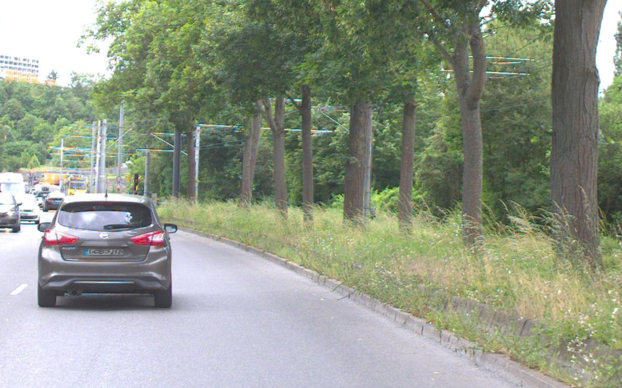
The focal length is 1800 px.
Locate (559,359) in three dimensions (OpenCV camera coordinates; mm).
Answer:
(2010, 1333, 14602)

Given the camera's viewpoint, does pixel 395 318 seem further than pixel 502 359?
Yes

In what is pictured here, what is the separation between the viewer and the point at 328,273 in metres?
32.7

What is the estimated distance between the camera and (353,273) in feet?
98.5

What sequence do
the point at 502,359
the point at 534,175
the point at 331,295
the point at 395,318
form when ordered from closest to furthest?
the point at 502,359 → the point at 395,318 → the point at 331,295 → the point at 534,175

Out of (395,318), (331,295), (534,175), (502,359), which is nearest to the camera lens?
(502,359)

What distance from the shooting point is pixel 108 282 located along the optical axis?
22516 mm

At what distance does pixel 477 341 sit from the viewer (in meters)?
17.6

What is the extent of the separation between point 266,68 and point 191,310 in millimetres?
21746

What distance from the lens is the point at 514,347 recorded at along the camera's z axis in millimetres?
16222

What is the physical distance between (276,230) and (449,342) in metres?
30.6

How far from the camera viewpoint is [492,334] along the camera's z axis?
16888 mm

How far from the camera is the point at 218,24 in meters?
54.6

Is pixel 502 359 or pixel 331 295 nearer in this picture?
pixel 502 359

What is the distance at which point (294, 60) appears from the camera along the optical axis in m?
44.6

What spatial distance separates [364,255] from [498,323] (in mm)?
12914

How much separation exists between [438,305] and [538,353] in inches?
232

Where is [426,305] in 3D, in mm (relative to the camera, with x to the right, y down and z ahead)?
(1388, 1329, 21648)

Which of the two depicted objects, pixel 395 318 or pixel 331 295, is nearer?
pixel 395 318

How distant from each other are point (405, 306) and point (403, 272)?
3.63 meters

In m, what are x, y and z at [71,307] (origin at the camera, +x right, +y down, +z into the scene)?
(-3.11, 1.47, 23.32)

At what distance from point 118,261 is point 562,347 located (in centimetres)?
887

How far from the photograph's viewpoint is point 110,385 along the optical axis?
14198 mm
